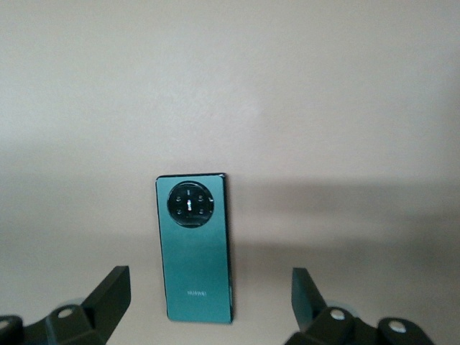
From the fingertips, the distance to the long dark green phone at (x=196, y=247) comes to twelve centimetres.
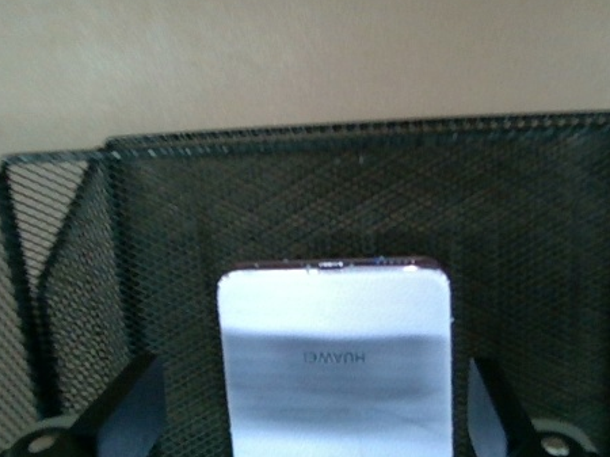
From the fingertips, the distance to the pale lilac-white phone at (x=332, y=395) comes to one centimetre.
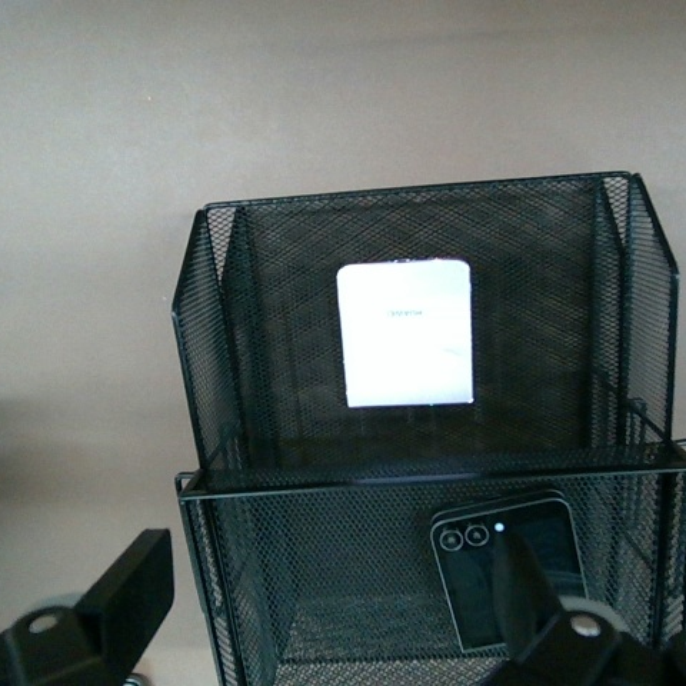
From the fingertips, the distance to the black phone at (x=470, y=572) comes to fifteen centimetres.
